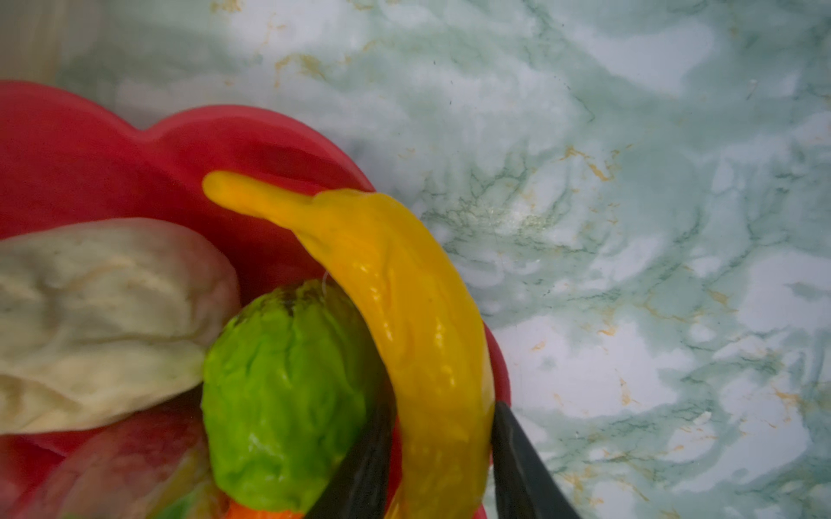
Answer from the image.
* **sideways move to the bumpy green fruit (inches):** left 1.5
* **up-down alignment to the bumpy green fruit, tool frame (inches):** up 0.9
